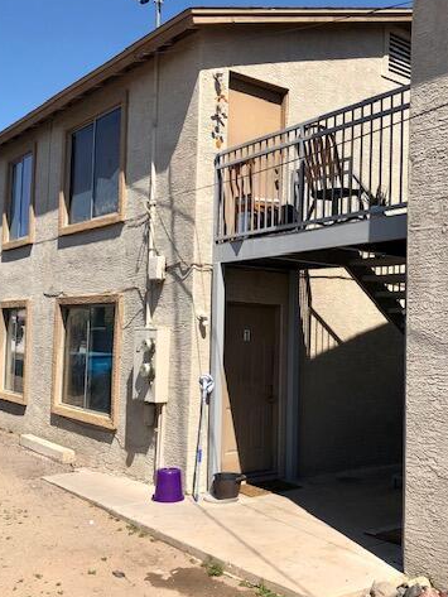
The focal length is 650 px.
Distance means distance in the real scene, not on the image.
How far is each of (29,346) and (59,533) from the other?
18.6 feet

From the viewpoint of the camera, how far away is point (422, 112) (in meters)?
5.24

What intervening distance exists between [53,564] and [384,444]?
5780mm

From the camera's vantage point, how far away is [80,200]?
10.5 m

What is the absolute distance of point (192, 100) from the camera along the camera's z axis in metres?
7.97

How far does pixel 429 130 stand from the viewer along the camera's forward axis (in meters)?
5.17

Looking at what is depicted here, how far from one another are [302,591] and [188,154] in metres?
5.19

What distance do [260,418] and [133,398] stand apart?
171 centimetres

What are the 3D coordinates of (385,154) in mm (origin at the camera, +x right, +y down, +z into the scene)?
(2592, -2307, 10341)

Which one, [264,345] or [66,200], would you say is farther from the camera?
[66,200]

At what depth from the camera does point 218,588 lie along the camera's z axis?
5.10 meters

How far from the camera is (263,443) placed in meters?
8.67

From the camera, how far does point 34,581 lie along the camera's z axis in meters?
5.26

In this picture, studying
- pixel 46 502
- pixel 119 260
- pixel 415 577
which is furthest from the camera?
pixel 119 260

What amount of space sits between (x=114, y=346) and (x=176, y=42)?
13.5ft

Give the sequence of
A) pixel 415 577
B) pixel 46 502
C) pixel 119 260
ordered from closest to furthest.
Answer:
pixel 415 577 < pixel 46 502 < pixel 119 260

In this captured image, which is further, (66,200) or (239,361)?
(66,200)

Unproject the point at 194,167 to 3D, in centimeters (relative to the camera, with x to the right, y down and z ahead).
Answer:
(-35, -159, 787)

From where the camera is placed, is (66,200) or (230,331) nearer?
(230,331)

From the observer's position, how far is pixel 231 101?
830cm

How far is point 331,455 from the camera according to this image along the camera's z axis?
30.1 ft

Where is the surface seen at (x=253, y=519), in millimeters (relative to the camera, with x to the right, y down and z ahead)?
(305, 2310, 6755)

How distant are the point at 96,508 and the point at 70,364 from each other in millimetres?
3532
